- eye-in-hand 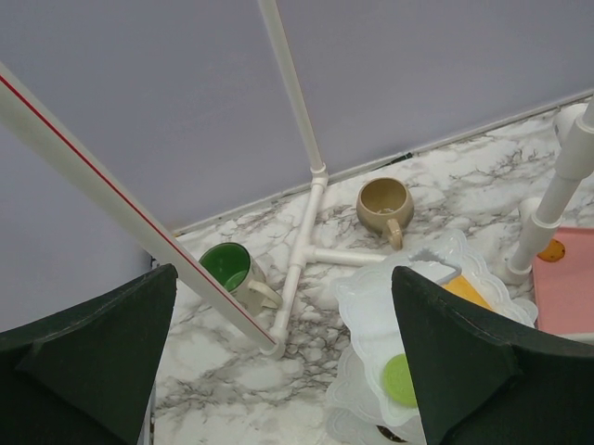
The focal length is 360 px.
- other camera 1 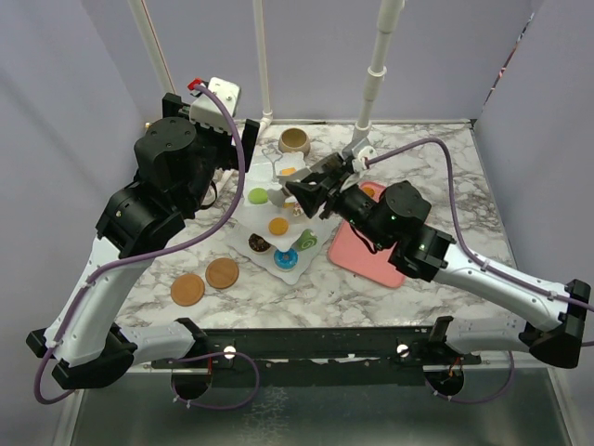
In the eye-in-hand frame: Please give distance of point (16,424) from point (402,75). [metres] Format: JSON {"result_m": 0.709}
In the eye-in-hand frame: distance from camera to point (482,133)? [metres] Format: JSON {"result_m": 0.772}
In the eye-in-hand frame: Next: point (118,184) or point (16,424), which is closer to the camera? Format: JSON {"result": "point (16,424)"}
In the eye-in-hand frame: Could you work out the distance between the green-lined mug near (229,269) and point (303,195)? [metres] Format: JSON {"result_m": 0.244}
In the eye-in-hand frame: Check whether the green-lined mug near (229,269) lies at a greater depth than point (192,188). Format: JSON {"result": false}
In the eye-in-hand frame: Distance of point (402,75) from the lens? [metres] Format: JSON {"result_m": 0.657}
